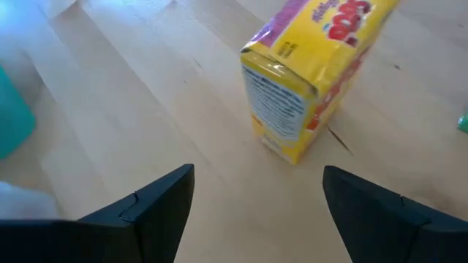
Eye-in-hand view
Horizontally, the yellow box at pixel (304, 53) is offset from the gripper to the right.
